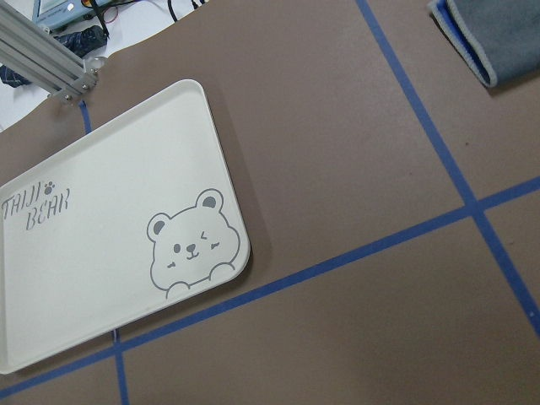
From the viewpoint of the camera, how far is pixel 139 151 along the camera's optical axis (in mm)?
502

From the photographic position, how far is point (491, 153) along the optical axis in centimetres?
34.0

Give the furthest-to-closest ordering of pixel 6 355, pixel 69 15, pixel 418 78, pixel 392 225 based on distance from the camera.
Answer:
1. pixel 69 15
2. pixel 6 355
3. pixel 418 78
4. pixel 392 225

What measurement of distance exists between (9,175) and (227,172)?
1.272 feet

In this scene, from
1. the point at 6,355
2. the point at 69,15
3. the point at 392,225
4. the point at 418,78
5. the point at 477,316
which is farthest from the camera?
the point at 69,15

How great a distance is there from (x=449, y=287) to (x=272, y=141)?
22.7 centimetres

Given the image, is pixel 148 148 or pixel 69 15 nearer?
pixel 148 148

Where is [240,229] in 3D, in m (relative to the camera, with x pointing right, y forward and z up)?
(-0.033, 0.411, -0.030)

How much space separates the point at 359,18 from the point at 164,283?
0.363 metres

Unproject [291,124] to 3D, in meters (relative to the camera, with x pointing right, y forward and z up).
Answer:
(0.022, 0.426, 0.084)

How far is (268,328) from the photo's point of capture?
1.224ft

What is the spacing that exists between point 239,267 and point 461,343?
0.206m

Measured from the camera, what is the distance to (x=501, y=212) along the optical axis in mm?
324

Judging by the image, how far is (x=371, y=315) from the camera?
1.119 feet

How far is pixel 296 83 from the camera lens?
439 millimetres

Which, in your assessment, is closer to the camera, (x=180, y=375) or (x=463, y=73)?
(x=463, y=73)

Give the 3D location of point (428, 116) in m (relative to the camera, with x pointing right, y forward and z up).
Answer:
(0.149, 0.371, 0.080)

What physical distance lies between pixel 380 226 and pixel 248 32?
0.976 ft

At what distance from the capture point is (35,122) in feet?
1.988

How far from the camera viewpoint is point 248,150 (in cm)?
43.9

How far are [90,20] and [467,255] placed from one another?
0.834 meters

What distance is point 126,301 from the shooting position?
443 mm

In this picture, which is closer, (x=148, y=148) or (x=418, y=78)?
(x=418, y=78)
